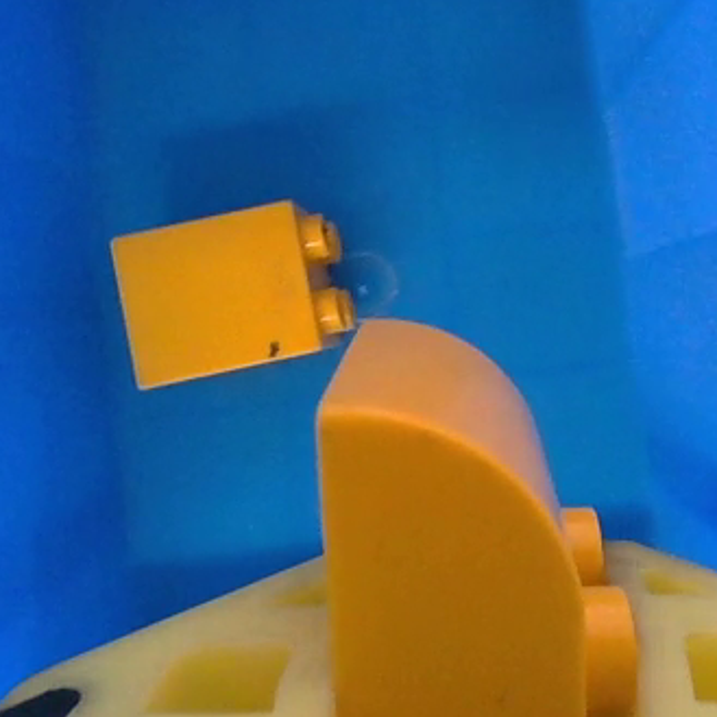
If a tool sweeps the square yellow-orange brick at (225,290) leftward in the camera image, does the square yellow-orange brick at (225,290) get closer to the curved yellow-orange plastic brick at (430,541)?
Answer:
no
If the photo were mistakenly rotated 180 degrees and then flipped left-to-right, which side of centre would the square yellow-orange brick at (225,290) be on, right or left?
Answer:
left
